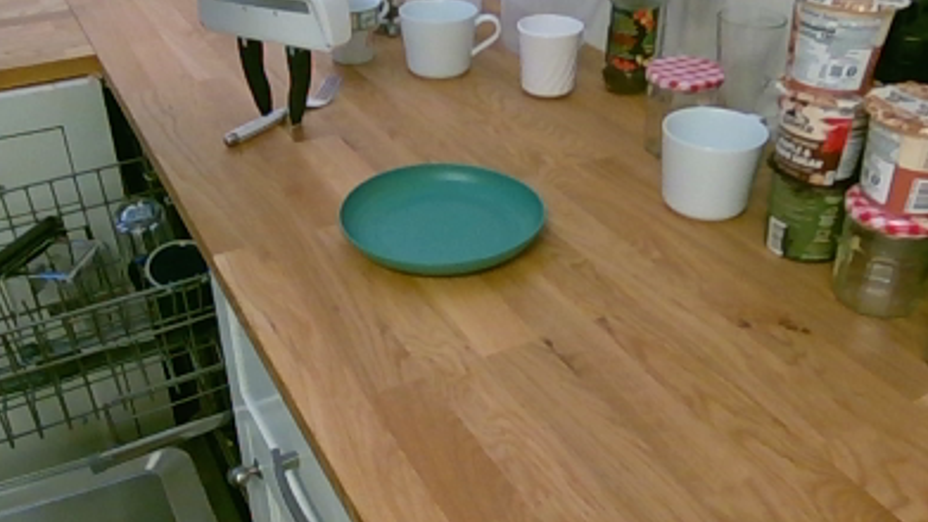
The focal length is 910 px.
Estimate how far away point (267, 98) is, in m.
1.105
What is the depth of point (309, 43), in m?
1.001
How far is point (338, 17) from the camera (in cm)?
98.4
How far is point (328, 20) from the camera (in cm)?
97.3
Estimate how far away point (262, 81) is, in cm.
109.1
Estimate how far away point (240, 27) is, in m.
1.048
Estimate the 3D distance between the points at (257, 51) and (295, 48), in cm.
7.1
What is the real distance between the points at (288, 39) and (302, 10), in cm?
4.1
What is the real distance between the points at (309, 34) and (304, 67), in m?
0.051
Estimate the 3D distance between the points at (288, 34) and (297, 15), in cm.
2.9
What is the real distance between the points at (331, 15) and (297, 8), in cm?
4.3
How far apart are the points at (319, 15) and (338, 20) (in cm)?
2.4
